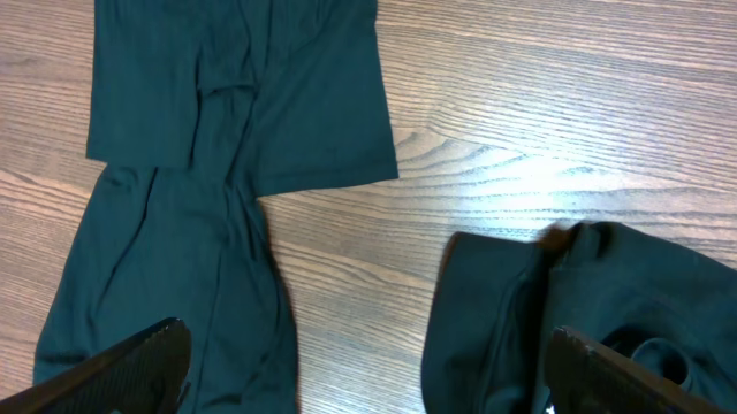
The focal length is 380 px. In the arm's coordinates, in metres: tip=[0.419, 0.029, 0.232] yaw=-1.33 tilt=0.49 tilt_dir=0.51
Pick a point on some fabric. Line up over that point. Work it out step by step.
Fabric: at (238, 114)
Spot straight below the gripper: (407, 250)
Error right in the image ≈ -0.149 m
Error up in the image ≈ 0.119 m
Image right, in the arm's axes = (cos(yaw), sin(yaw)) = (cos(-1.33), sin(-1.33)) = (0.238, -0.971)
Image up, in the arm's axes = (-sin(yaw), cos(yaw)) = (0.971, 0.238)
Move = error right × image right + error up × image up = -0.149 × (0.238, -0.971) + 0.119 × (0.971, 0.238) = (0.080, 0.173) m
Target = tip + move = (0.419, 0.029) + (0.080, 0.173) = (0.499, 0.202) m
Length of the move = √(0.080² + 0.173²) = 0.191 m
Lined up before the move (within 0.02 m)? 0.191 ≥ 0.02, so no
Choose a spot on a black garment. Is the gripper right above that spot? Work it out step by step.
Black garment: at (633, 289)
Spot straight below the gripper: (407, 250)
Error right in the image ≈ 0.174 m
Error up in the image ≈ -0.024 m
Image right, in the arm's axes = (cos(yaw), sin(yaw)) = (cos(-1.33), sin(-1.33)) = (0.238, -0.971)
Image up, in the arm's axes = (-sin(yaw), cos(yaw)) = (0.971, 0.238)
Move = error right × image right + error up × image up = 0.174 × (0.238, -0.971) + (-0.024) × (0.971, 0.238) = (0.018, -0.175) m
Target = tip + move = (0.419, 0.029) + (0.018, -0.175) = (0.437, -0.146) m
Length of the move = √(0.018² + (-0.175)²) = 0.176 m
Lined up (within 0.02 m)? 0.176 ≥ 0.02, so no
